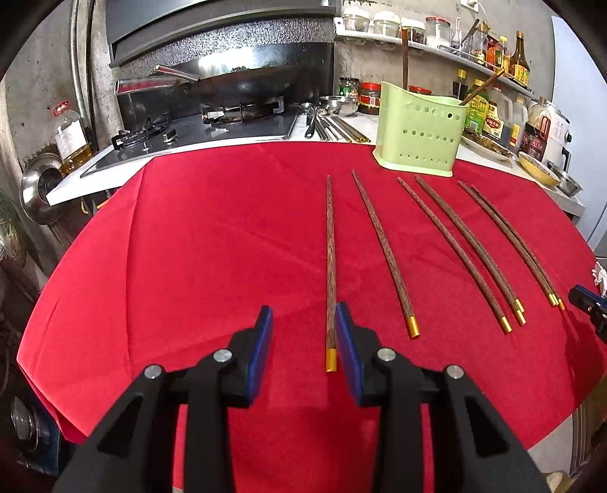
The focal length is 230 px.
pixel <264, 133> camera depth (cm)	45.2
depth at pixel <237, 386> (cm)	6.5
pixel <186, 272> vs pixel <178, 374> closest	pixel <178, 374>
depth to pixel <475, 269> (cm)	18.3
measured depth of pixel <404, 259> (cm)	20.2
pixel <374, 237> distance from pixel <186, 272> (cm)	18.1
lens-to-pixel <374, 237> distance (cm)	22.3
